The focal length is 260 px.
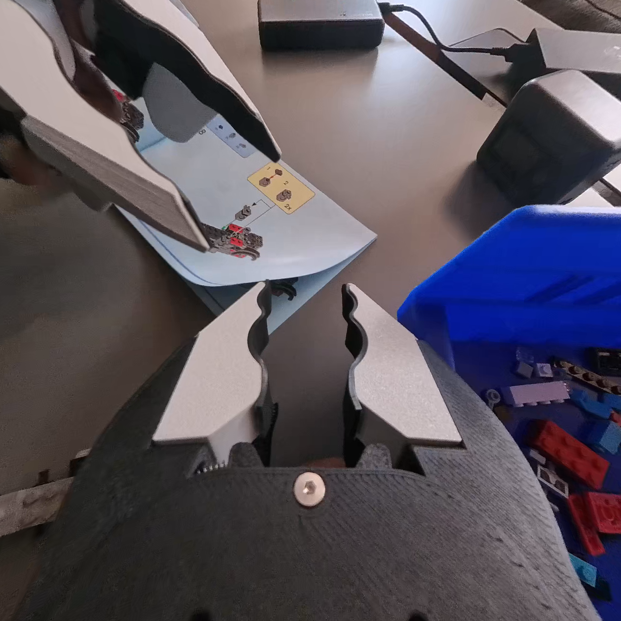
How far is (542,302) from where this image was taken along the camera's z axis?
0.406ft

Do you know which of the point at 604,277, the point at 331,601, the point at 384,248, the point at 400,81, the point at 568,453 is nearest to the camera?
the point at 331,601

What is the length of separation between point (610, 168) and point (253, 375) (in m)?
0.258

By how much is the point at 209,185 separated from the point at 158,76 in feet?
0.257

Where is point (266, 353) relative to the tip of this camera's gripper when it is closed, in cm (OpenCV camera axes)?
(-2.7, 4.2, 1.2)

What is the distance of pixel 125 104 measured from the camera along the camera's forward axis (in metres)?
0.197

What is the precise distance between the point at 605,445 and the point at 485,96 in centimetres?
31.7

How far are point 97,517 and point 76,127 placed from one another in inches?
4.50

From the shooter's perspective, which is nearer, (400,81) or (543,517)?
(543,517)

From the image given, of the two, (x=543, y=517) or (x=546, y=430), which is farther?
(x=546, y=430)

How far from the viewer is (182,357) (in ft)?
0.278

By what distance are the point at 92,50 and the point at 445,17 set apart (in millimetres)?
392

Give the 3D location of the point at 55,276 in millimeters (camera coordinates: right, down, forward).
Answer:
(-176, -24, 180)

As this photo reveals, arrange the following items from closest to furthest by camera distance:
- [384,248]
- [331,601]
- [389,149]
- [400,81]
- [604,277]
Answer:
[331,601] → [604,277] → [384,248] → [389,149] → [400,81]

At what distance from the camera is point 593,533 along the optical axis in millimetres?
127

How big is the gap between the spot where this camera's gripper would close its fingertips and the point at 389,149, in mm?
165

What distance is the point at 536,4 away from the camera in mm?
2002

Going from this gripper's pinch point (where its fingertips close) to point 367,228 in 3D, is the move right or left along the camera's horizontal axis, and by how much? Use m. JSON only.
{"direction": "right", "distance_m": 0.045}

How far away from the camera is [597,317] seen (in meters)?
0.133

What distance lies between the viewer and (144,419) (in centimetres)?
6.6

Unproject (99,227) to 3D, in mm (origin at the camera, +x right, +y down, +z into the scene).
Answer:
(-158, -62, 195)

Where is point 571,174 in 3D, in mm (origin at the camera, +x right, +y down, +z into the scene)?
(169, -88, 169)

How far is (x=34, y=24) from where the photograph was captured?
8.6cm

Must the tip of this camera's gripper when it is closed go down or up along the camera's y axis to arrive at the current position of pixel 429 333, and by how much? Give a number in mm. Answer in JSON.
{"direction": "down", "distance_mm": 25}

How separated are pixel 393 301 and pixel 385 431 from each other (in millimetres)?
125

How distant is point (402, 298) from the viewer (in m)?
0.180

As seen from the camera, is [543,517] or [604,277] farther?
[604,277]
